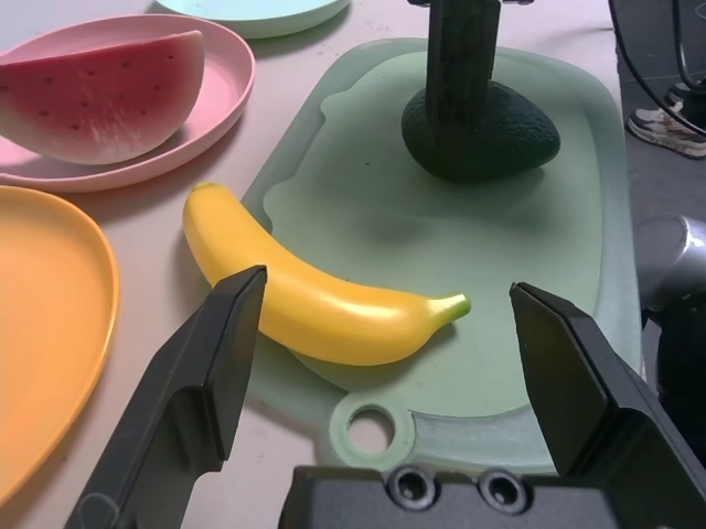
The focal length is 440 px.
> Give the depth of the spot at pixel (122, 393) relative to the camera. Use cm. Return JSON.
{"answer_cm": 19.7}
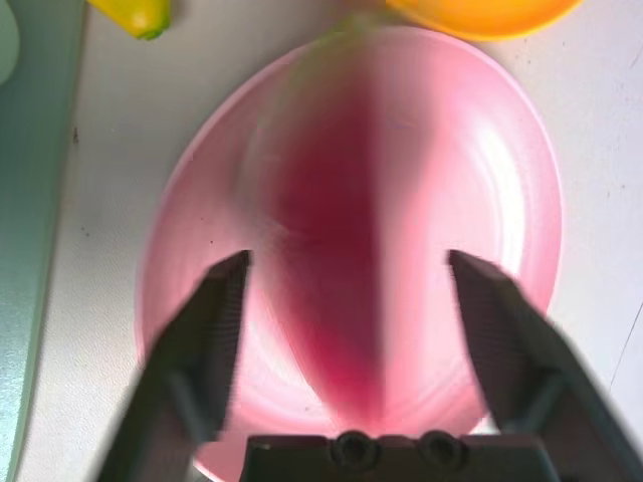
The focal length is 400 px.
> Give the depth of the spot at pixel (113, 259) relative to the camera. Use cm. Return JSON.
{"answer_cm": 14.1}
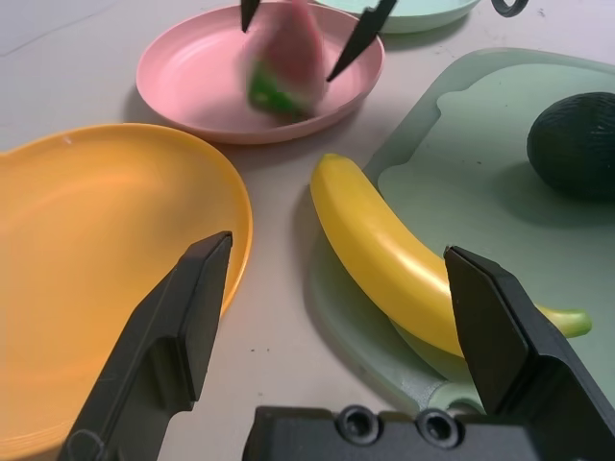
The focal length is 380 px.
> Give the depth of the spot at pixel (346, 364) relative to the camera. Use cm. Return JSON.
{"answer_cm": 18.3}
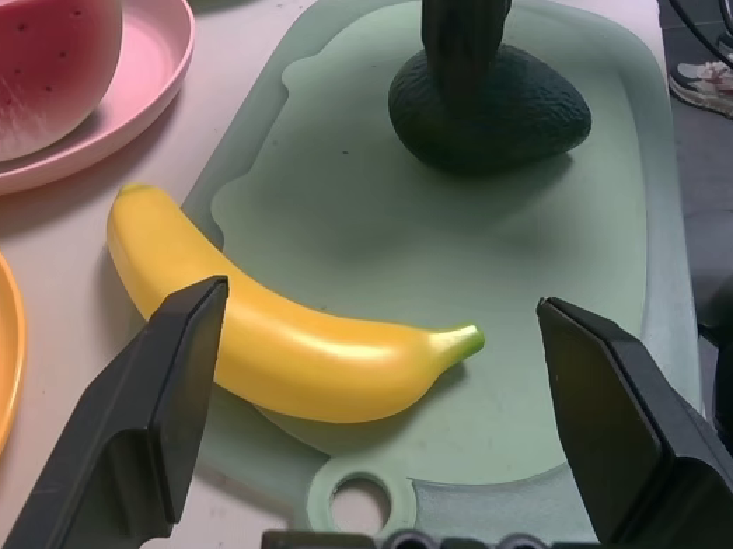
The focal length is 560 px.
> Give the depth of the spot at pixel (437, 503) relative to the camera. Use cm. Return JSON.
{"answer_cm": 17.6}
